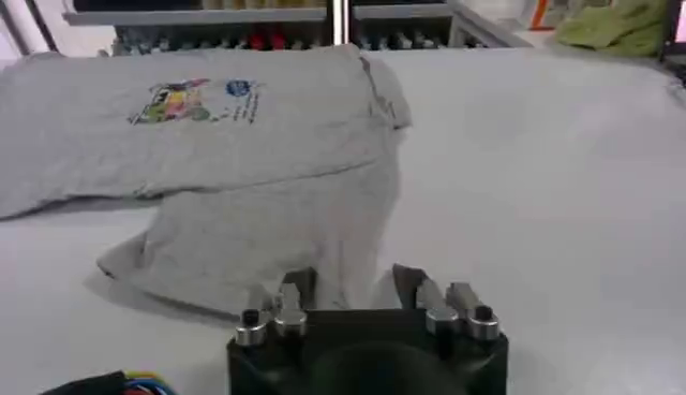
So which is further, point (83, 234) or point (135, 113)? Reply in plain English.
Looks like point (135, 113).
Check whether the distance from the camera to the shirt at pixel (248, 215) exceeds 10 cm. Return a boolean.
True
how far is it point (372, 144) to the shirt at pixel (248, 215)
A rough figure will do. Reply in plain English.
Estimated: 15 cm.
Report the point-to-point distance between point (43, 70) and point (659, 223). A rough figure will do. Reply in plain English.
About 82 cm.
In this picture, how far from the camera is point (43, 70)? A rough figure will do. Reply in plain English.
Approximately 56 cm.
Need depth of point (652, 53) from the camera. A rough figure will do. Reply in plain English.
I'd say 58 cm.
